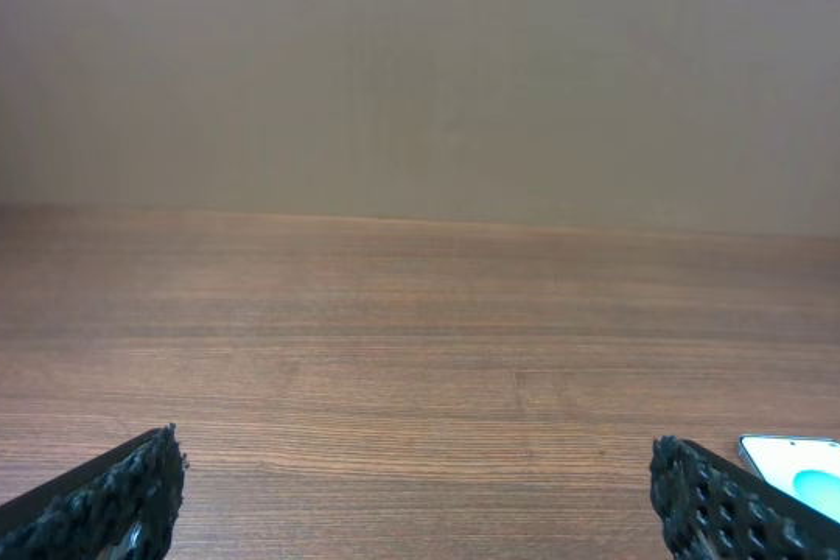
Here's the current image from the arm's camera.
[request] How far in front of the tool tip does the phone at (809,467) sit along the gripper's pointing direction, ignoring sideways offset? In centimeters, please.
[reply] ~15.6 cm.
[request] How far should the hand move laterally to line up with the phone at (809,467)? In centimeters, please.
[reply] Right: 23.5 cm.
